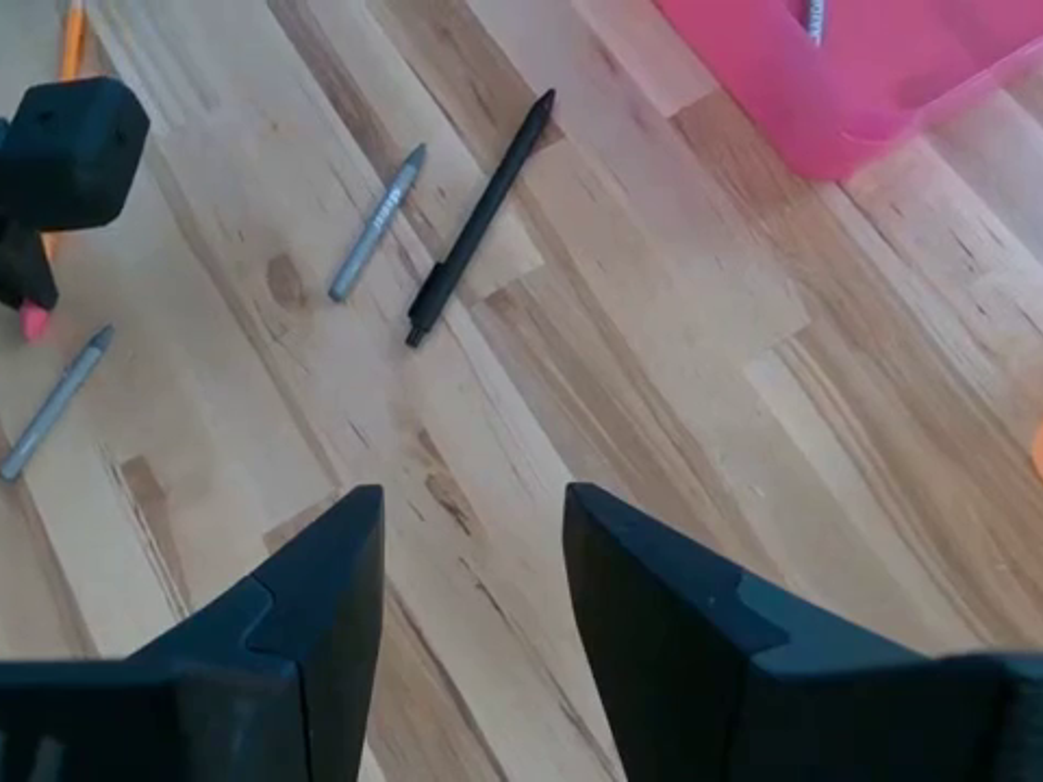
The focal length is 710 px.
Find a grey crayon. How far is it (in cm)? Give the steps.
Position in the image: (77, 376)
Edge pixels: (3, 479), (110, 326)
Size in the image = √((110 − 3)² + (479 − 326)²) = 187 px
Actual size ≈ 8.8 cm
Depth = focal length × actual size ÷ size in the image = 710 × 8.8 ÷ 187 = 33.4 cm
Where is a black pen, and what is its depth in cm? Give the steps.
Position in the image: (442, 279)
Edge pixels: (408, 342), (549, 92)
Size in the image = √((549 − 408)² + (342 − 92)²) = 287 px
Actual size ≈ 14.2 cm
Depth = focal length × actual size ÷ size in the image = 710 × 14.2 ÷ 287 = 35.1 cm
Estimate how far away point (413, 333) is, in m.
0.33
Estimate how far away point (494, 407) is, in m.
0.32
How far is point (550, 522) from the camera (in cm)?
30.4
